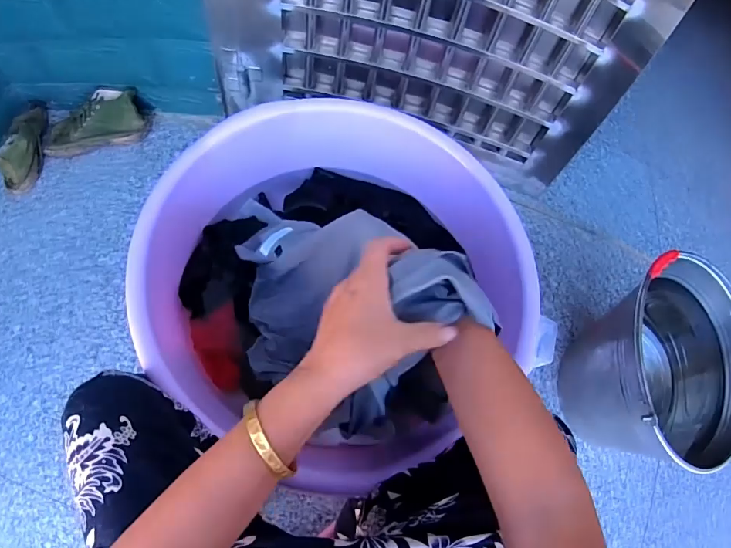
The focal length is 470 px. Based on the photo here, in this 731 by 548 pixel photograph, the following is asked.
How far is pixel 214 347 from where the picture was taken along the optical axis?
0.68 metres

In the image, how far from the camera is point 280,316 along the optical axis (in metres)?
0.68

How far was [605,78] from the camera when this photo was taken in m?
0.62

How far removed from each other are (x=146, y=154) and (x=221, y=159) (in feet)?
0.96

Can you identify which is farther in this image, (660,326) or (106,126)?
(106,126)

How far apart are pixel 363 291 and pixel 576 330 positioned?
0.68m

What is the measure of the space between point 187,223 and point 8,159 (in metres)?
0.45

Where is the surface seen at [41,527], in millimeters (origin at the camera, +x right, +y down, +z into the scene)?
(-532, 418, 571)

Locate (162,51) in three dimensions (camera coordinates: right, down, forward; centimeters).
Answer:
(-32.6, -41.0, 71.8)

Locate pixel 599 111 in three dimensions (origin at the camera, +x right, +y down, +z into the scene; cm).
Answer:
(39.3, -27.5, 68.0)

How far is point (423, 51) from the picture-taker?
0.70 meters

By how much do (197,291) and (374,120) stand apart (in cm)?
37.4

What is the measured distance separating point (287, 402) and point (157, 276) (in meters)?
0.39

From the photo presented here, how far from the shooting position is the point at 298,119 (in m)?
0.70

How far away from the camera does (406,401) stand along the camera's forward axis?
0.69 metres

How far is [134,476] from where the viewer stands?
0.993ft

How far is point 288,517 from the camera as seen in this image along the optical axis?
0.66 m

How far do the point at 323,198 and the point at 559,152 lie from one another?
448 millimetres

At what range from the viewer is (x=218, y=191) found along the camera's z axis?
71.4 centimetres

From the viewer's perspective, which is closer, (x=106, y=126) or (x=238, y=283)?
(x=238, y=283)
